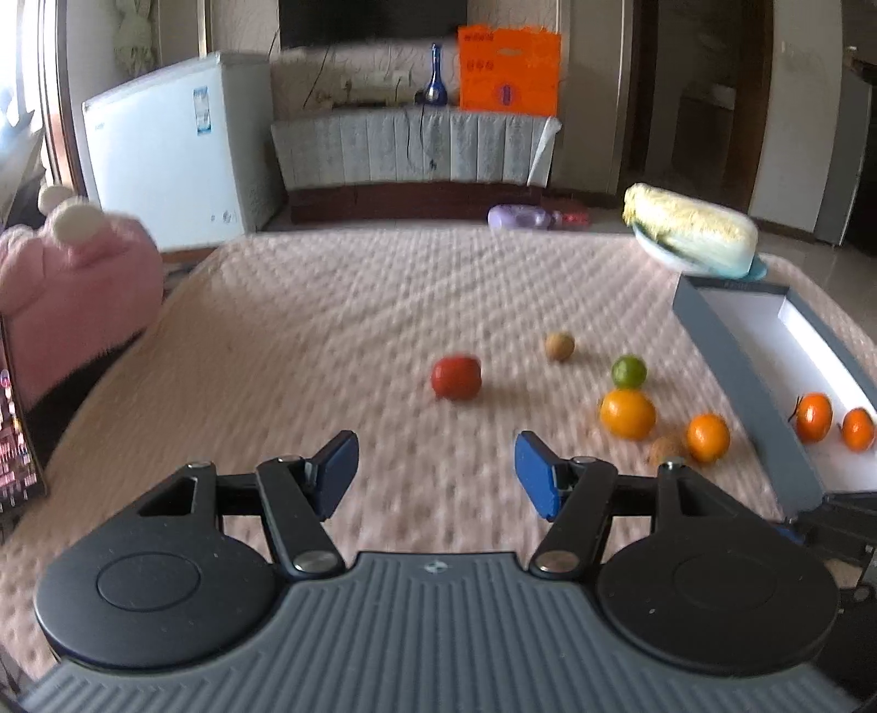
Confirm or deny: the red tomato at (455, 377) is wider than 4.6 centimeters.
no

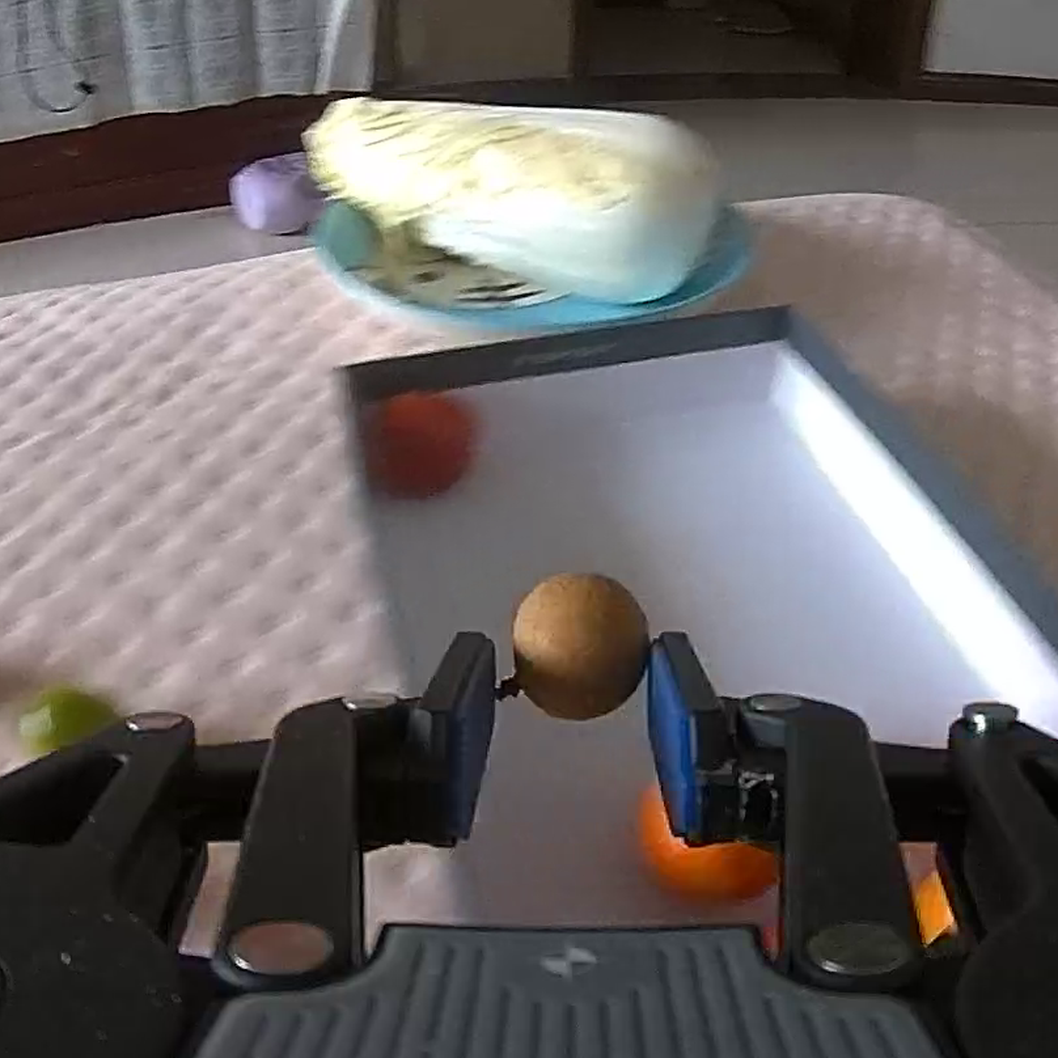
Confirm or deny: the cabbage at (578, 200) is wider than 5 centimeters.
yes

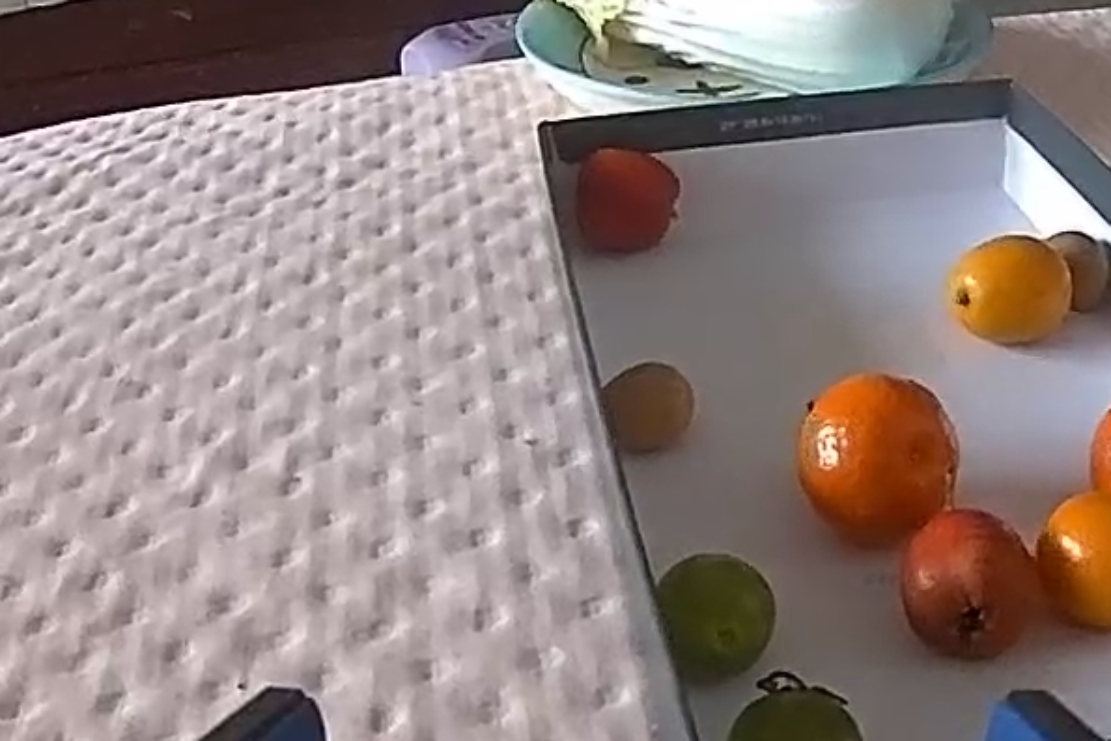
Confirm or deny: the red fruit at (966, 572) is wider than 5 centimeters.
no

